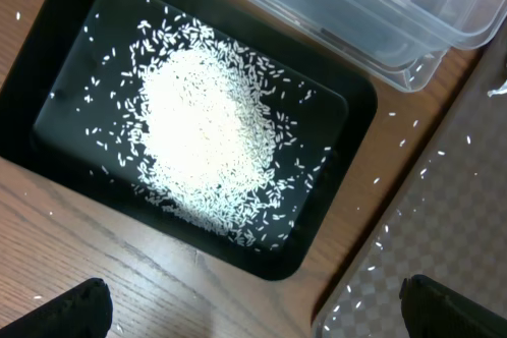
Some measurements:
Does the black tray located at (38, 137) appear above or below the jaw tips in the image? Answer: Above
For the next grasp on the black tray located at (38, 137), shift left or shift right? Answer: Left
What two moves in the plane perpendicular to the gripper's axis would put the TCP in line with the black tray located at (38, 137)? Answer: 19.0 centimetres left, 2.3 centimetres down
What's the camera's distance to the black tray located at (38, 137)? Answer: 28.8 centimetres
